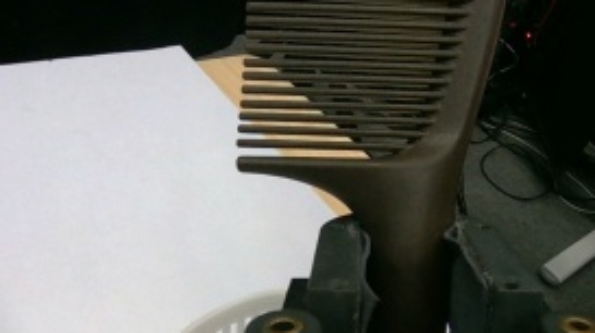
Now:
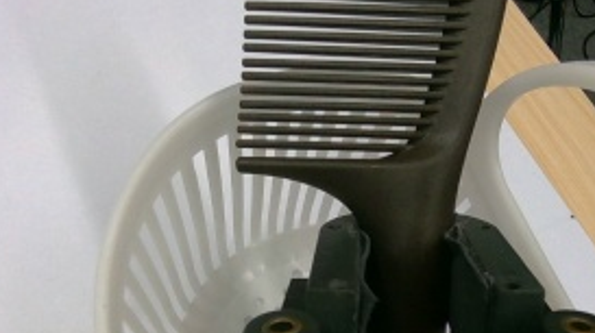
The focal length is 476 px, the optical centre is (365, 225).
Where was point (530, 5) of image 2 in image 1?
hidden
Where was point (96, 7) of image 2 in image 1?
[75, 250]
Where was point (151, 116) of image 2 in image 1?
[124, 328]
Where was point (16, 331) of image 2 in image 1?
out of view
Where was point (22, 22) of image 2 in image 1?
[20, 273]
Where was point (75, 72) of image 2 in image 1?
[63, 305]
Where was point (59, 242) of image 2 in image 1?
out of view
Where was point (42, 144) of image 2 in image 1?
out of view
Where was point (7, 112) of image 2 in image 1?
out of view
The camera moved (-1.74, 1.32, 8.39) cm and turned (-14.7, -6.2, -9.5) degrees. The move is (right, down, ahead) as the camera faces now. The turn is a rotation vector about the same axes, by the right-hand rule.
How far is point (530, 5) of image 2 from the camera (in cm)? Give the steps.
In image 1: hidden, so can't triangulate
Depth ≈ 139.4 cm
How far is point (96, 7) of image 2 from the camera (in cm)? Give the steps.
In image 1: (75, 250)
Lens distortion: small
Corrected for the turn = (75, 250) rotated by (14.7, 6.2, 9.5) degrees = (144, 86)
Shift in y = 86 − 7 = 79 px
Pixels from centre = 86 − 225 = -139 px
Depth = (focal length × move down − pixels from centre × move ahead) ÷ shift = (476 × 1.32 − (-139) × 8.39) ÷ 79 = (628.32 − (-1166.21)) ÷ 79 = 1794.53 ÷ 79 = 22.7 cm
